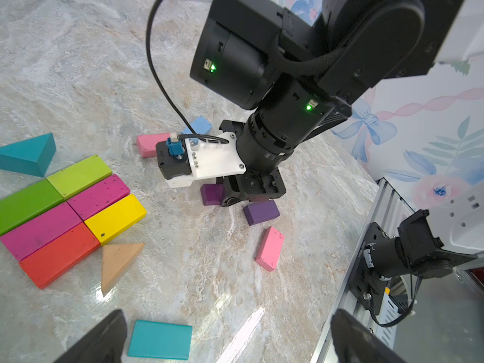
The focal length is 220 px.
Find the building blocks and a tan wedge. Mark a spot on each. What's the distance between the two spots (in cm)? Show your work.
Building blocks: at (61, 213), depth: about 22.9 cm
Tan wedge: at (118, 263), depth: about 22.1 cm
Offset across the image: about 8.1 cm
Depth offset = 22.9 - 22.1 = 0.8 cm
Total distance = sqrt(offset across the image^2 + depth offset^2) = sqrt(8.1^2 + 0.8^2) = 8.1 cm
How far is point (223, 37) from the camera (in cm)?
15.5
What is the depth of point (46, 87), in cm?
29.9
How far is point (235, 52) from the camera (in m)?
0.159
